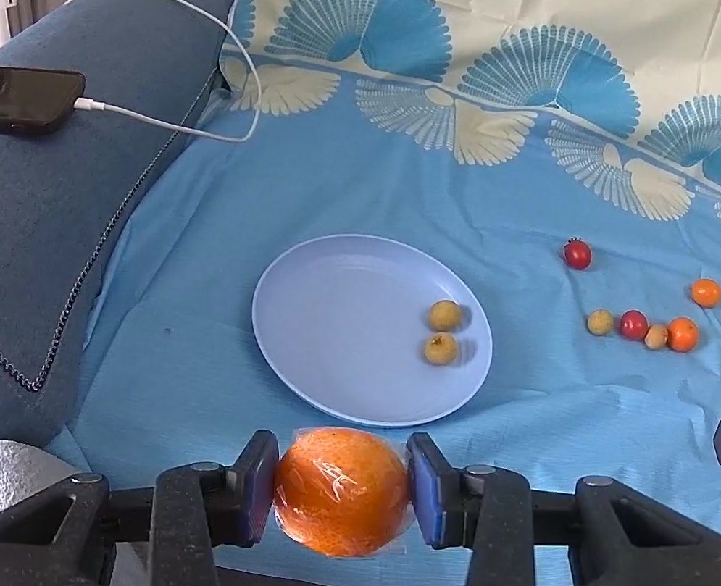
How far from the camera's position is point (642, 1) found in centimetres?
63.1

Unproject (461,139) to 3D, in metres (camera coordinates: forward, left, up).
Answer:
(0.682, -0.134, 0.202)

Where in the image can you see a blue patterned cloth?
(506,178)

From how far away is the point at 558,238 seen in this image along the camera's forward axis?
59.0 centimetres

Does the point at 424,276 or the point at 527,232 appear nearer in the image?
the point at 424,276

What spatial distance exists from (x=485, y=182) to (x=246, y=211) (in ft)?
0.964

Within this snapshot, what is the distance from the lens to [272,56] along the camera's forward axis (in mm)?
700

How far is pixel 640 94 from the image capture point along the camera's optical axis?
0.691 metres

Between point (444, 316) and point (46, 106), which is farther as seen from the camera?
point (444, 316)

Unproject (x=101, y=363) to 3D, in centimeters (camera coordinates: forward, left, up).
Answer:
(37.4, 19.6, -5.3)

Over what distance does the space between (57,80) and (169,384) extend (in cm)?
24.8

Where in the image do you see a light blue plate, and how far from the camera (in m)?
(332, 330), 0.434 m

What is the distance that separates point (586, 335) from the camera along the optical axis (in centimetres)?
49.7

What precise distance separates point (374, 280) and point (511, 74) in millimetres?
438

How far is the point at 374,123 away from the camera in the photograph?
2.225 ft

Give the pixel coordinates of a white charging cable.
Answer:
(160, 122)

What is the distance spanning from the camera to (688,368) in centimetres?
48.5

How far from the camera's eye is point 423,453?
4.71 inches

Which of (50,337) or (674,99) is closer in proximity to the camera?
(50,337)

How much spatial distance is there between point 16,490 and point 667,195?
848 mm
